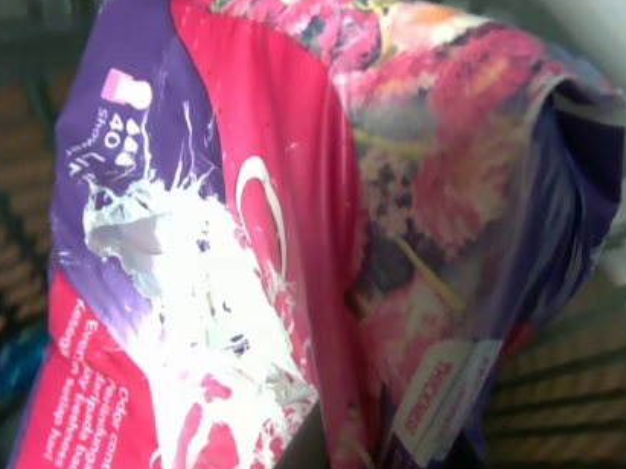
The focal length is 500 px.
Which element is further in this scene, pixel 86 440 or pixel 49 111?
pixel 49 111

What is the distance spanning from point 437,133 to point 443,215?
0.53 inches

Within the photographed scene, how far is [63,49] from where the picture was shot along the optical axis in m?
0.232

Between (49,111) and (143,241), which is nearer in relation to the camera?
(143,241)

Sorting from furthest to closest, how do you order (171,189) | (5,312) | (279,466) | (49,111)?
(5,312)
(49,111)
(171,189)
(279,466)

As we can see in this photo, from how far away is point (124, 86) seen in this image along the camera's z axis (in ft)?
0.447

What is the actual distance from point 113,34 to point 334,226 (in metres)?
0.098

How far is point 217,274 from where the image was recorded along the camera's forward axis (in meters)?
0.123

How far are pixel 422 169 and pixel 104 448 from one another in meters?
0.137

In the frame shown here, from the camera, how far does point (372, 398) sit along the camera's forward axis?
7.5 cm

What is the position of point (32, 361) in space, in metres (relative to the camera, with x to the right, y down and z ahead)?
(-0.195, 0.089, 0.368)

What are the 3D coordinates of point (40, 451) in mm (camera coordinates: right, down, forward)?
(-84, 68, 163)

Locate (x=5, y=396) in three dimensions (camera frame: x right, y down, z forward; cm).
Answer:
(-20.4, 10.8, 35.2)

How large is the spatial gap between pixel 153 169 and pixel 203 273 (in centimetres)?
3.0

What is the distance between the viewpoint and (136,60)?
13.5 cm

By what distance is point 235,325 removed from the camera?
0.120 metres

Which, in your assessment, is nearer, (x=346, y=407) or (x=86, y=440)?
(x=346, y=407)

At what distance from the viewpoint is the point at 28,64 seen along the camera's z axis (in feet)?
0.755

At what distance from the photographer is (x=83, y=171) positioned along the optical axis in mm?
145

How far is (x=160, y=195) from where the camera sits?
0.132 metres

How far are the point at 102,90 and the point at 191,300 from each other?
6.2 cm

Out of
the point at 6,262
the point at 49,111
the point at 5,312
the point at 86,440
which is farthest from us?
the point at 5,312
